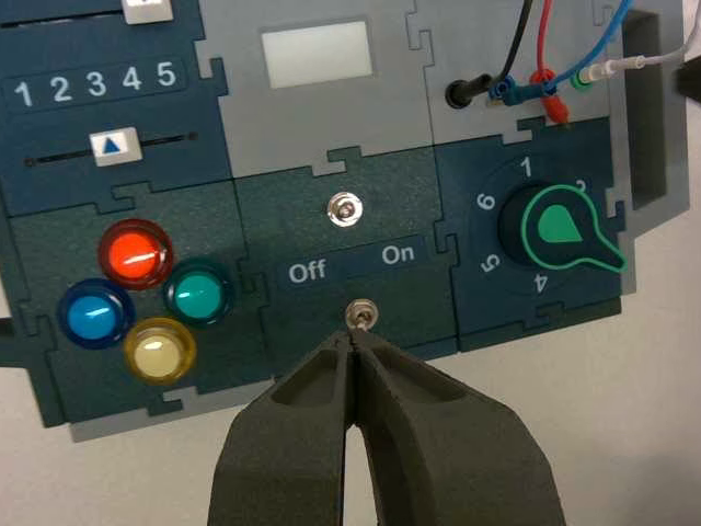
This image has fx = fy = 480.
Input: The white display at (x=317, y=53) and the spot at (x=692, y=172): which is further from the camera? Reply in plain English.
Output: Between the white display at (x=317, y=53) and the spot at (x=692, y=172), the one lying at greater depth is the spot at (x=692, y=172).
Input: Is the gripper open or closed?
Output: Closed at the tips.
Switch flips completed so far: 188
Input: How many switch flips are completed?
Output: 188 switch flips have been completed.
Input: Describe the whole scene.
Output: A panel made of interlocking dark and grey pieces lies on a pale surface, with sliders at the upper left, four round coloured buttons at the lower left and two metal toggle switches in the middle. On the right are a green and black dial with numbers around it and several coloured cables with plugs. A dark gripper reaches in from the bottom, its tips near the lower toggle switch.
Input: Tell me if the spot at (x=54, y=433) is farther away than the bottom switch at (x=359, y=316).
Output: yep
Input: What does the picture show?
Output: A robot gripper is held over a control panel with buttons, switches, sliders, a dial and plugged-in cables.
Input: What is the depth value of the green knob at (x=558, y=229)? Reply in plain English.
Output: Measured from the camera, the green knob at (x=558, y=229) is 233 mm away.
